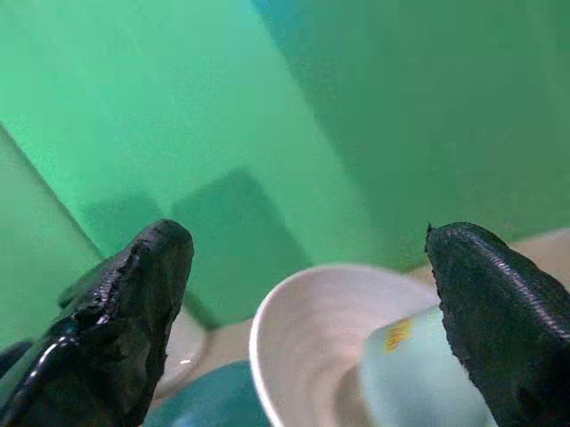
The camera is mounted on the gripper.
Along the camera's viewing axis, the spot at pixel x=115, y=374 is 6.3 cm out.
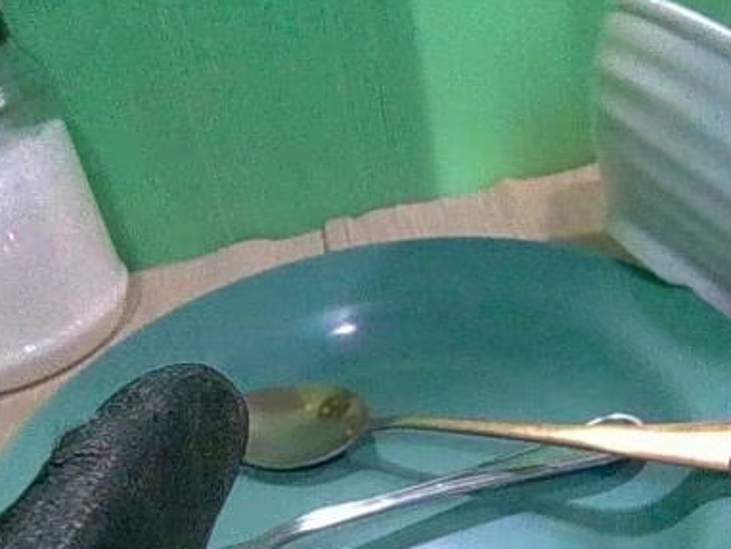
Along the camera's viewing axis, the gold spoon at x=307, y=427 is 26.0 cm out.
